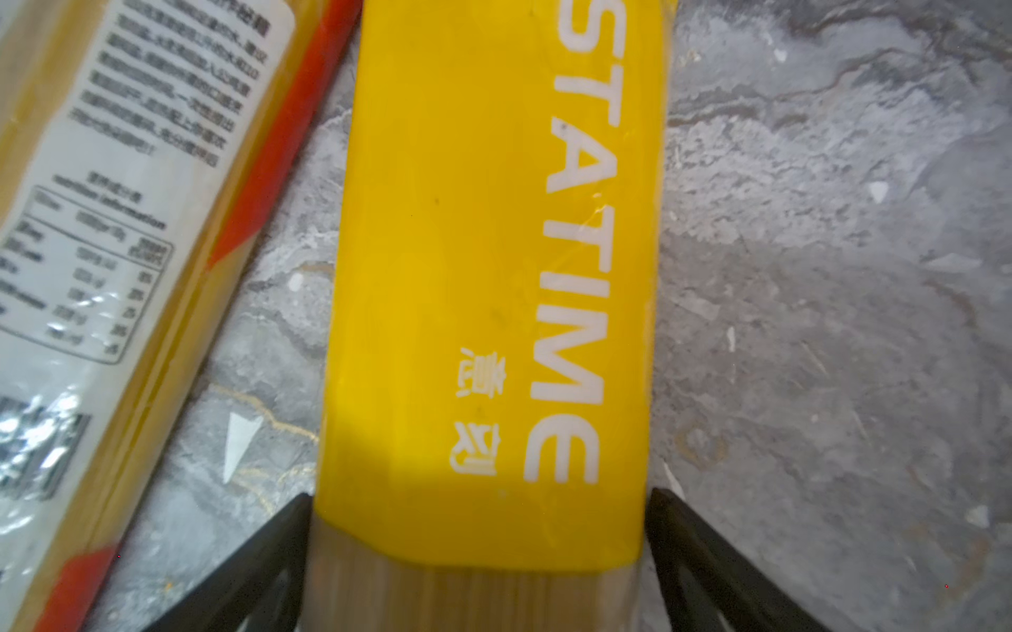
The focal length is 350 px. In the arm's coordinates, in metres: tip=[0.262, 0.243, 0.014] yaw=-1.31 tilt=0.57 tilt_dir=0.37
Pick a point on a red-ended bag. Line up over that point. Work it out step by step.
Red-ended bag: pixel (138, 190)
Spot straight below the gripper: (478, 510)
Offset right in the image ≈ -0.077 m
Offset up in the image ≈ 0.074 m
Image right, in the arm's axes = (cos(yaw), sin(yaw)) = (cos(-1.31), sin(-1.31)) = (0.258, -0.966)
Image up, in the arm's axes = (-sin(yaw), cos(yaw)) = (0.966, 0.258)
Move = offset right × image right + offset up × image up = -0.077 × (0.258, -0.966) + 0.074 × (0.966, 0.258) = (0.052, 0.093) m
Target = tip + move = (0.262, 0.243) + (0.052, 0.093) = (0.314, 0.336) m
Distance to move = √(0.052² + 0.093²) = 0.107 m
Lined up already (within 0.02 m)? 0.107 ≥ 0.02, so no
